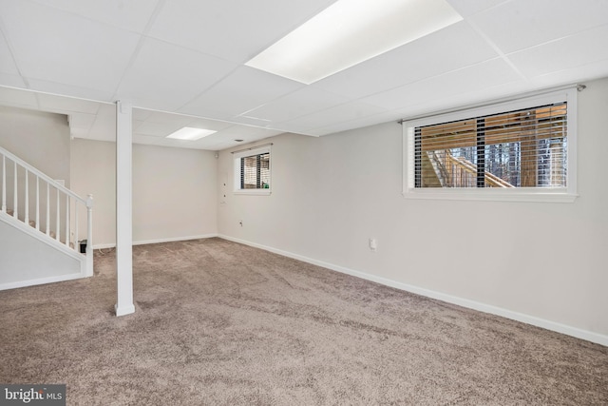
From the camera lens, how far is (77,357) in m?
2.23

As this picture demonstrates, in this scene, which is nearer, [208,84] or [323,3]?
[323,3]

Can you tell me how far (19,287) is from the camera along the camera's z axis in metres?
3.75

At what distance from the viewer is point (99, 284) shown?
3.93 metres

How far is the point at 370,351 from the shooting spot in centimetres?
233

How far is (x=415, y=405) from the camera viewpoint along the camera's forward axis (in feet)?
5.74

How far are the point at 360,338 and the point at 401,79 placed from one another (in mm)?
2139

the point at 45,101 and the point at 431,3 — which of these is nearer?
the point at 431,3

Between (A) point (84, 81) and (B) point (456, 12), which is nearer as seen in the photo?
(B) point (456, 12)

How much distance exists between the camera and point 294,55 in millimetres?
2211

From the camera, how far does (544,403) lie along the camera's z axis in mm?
1773

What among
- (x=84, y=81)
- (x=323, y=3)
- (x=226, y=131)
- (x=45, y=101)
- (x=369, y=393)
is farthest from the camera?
(x=226, y=131)

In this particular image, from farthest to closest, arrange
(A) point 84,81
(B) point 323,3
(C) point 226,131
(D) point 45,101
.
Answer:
(C) point 226,131 > (D) point 45,101 > (A) point 84,81 > (B) point 323,3

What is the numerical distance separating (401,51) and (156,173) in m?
6.30

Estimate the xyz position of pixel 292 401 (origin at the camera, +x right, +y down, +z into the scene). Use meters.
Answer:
(-0.07, 1.16, 1.77)

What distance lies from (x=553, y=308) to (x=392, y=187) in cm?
196

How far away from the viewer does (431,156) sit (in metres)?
3.62

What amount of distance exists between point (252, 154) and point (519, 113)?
479 cm

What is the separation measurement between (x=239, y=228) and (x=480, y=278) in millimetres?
4987

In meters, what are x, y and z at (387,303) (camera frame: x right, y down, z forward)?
(0.91, 1.10, 3.30)

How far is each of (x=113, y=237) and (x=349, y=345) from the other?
5.84 meters

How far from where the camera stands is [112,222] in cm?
629

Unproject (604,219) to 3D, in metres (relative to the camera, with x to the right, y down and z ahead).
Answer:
(2.41, 0.13, 2.43)
